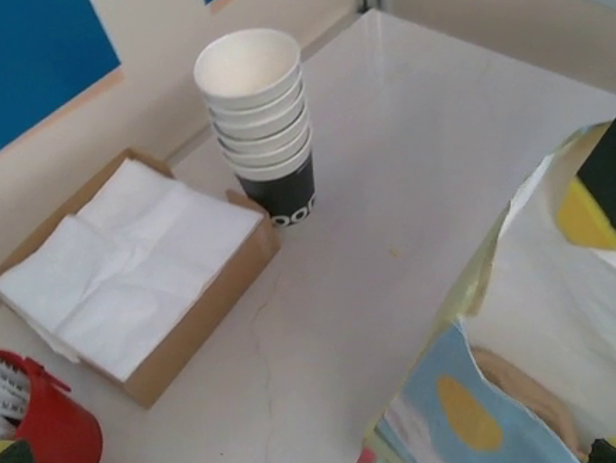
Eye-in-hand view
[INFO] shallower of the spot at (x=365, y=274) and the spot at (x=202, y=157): the spot at (x=365, y=274)
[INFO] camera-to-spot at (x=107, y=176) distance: 24.5 inches
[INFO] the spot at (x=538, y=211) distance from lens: 10.2 inches
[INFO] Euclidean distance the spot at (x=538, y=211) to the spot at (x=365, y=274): 11.4 inches
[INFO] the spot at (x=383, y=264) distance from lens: 21.3 inches
